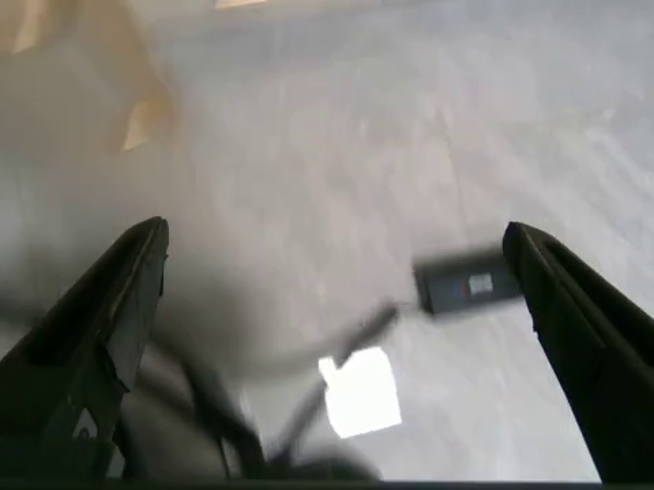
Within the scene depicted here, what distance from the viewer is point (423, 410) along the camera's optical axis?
0.803 metres

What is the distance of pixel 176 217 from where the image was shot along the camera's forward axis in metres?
0.784

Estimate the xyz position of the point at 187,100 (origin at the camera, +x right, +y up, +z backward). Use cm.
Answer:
(-25.9, 26.9, -80.7)

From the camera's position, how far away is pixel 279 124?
2.698 feet

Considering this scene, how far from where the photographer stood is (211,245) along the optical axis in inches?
31.31

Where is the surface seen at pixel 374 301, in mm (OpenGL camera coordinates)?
(85, -103, -818)

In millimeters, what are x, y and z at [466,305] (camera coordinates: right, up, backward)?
(244, -106, -792)

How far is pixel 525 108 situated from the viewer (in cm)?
87.9

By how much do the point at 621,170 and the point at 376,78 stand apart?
51.3cm

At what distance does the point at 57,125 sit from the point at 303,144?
1.470 ft

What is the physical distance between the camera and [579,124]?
2.914ft

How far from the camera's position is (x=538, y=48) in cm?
89.3

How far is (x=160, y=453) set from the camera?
0.760 m

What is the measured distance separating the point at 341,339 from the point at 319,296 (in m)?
0.088

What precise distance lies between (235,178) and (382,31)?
0.401m

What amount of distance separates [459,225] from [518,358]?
267 mm

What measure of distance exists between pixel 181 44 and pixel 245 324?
531 millimetres

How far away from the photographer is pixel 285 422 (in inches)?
30.81
